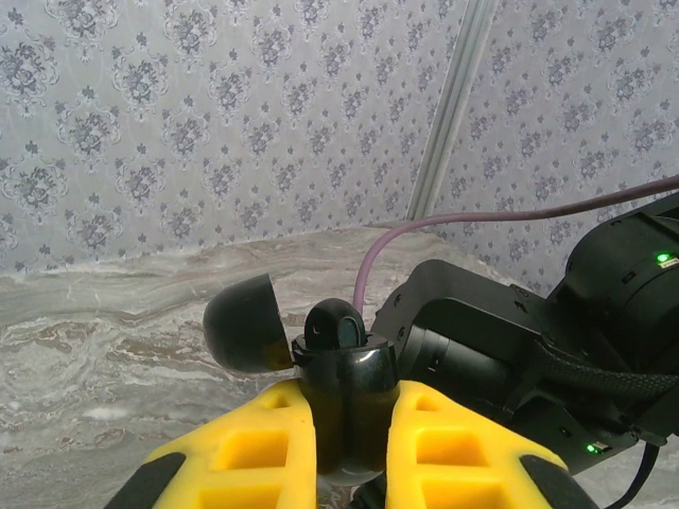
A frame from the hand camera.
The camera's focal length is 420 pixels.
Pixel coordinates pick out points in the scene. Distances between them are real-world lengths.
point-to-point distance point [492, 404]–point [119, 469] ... 0.287 m
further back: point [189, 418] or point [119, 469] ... point [189, 418]
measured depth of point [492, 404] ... 0.172 m
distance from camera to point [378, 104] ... 0.756 m
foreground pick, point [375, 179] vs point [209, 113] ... point [209, 113]
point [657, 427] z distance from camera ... 0.150 m
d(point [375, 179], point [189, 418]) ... 0.598 m
